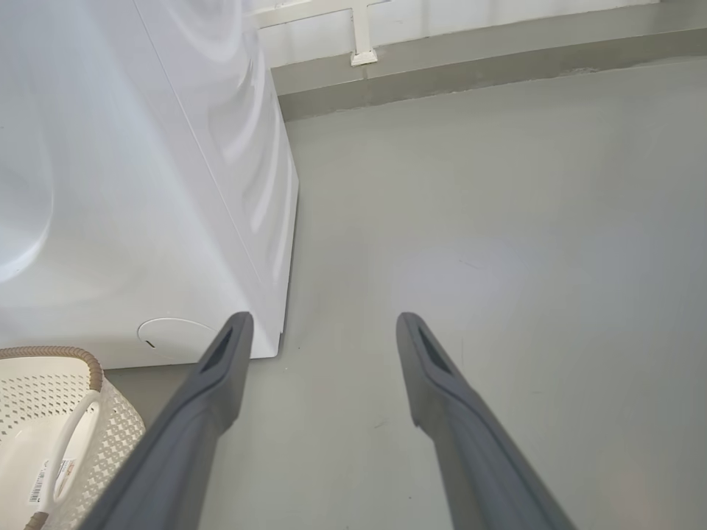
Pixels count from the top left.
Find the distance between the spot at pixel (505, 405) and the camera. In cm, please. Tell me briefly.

I'd say 39.6 cm.

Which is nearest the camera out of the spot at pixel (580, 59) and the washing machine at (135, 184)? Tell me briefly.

Should be the washing machine at (135, 184).

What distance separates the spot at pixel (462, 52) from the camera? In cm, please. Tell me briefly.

Roughly 92.2 cm.

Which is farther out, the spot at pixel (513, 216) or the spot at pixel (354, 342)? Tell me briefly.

The spot at pixel (513, 216), I'd say.

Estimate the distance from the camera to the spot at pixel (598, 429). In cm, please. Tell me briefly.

Estimated at 37.2 cm.

